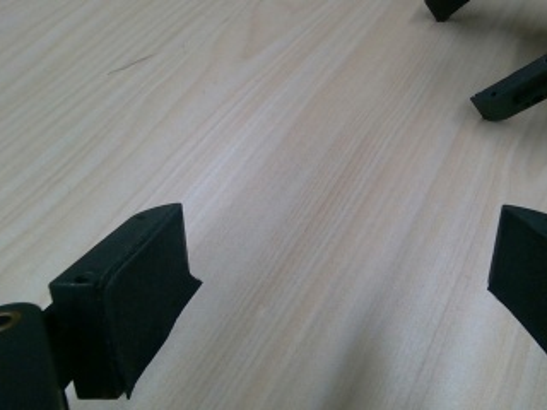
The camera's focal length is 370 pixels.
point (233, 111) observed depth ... 21.3 cm.
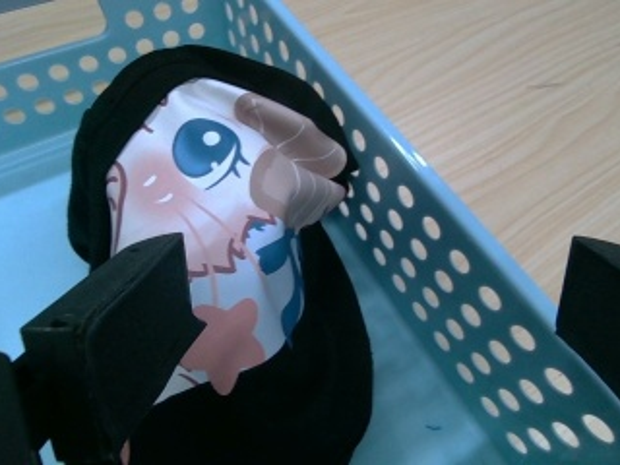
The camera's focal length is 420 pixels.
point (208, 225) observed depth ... 12.7 cm.
